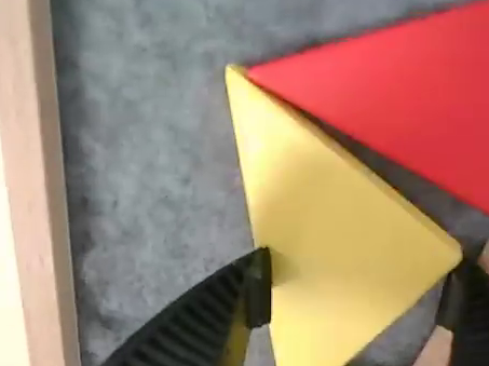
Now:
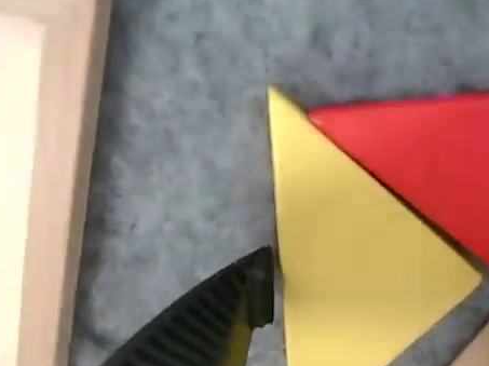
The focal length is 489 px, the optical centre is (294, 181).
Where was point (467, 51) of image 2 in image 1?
out of view
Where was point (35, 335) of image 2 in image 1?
[39, 322]
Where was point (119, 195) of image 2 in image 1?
[95, 175]
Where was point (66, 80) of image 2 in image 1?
[16, 63]
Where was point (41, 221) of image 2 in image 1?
[22, 208]
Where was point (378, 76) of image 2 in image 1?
[322, 5]
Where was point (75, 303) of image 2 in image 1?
[74, 288]
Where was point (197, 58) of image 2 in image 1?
[139, 21]
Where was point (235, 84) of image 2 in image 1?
[182, 41]
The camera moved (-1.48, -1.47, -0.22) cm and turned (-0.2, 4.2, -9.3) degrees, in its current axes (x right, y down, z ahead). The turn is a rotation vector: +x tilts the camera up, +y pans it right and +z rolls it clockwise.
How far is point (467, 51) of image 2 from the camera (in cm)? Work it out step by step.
In image 1: out of view, so can't triangulate
Depth by eye ≈ 11.0 cm
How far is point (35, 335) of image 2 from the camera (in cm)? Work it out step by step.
In image 1: (39, 322)
Lens distortion: small
Corrected for the turn = (39, 322) rotated by (0.2, -4.2, 9.3) degrees = (-29, 278)
Disparity in x = -29 - 35 = -64 px
Pixels from centre = -29 - 294 = -323 px
Depth = (focal length × move right - pixels from centre × move ahead) / disparity = (489 × (-1.48) - (-323) × (-0.22)) / (-64) = (-723.72 - 71.06) / (-64) = -794.78 / (-64) = 12.4 cm
